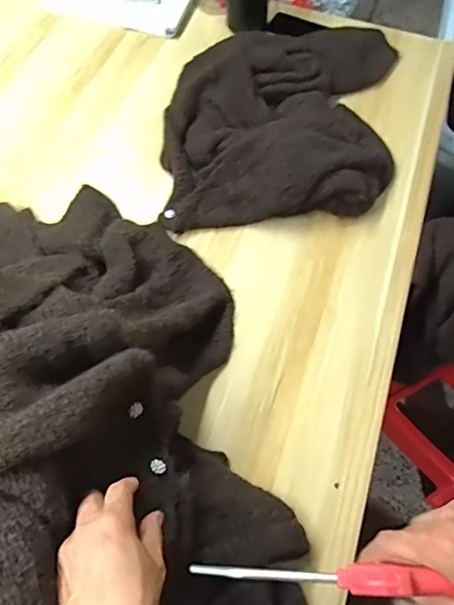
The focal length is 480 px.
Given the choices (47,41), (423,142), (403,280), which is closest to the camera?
(403,280)

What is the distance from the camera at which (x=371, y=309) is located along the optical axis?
677mm

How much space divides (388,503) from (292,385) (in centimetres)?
79.0

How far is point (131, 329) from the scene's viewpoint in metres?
0.518

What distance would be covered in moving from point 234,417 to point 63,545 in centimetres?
29.5

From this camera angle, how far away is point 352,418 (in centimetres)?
61.9

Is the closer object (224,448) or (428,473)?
(224,448)

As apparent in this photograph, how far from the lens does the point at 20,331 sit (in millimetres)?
420

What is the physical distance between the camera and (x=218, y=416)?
0.617 meters

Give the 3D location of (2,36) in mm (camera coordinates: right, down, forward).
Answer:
(-431, -510, 928)

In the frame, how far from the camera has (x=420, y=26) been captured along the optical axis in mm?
2180

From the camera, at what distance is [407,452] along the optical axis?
1181mm

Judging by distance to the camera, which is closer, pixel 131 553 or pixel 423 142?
pixel 131 553

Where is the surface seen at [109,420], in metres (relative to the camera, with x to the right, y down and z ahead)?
(-0.105, 0.105, 0.431)

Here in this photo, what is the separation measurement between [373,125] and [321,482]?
60.5cm

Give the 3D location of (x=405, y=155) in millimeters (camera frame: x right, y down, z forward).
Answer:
(297, -245, 804)

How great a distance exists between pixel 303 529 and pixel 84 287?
0.397 metres

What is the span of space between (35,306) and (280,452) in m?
0.335

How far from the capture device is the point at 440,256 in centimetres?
74.1

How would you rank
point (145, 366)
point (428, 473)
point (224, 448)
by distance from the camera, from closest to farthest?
point (145, 366) < point (224, 448) < point (428, 473)

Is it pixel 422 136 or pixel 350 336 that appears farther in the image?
pixel 422 136

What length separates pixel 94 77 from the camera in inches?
35.62

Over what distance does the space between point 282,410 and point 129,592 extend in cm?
33.8
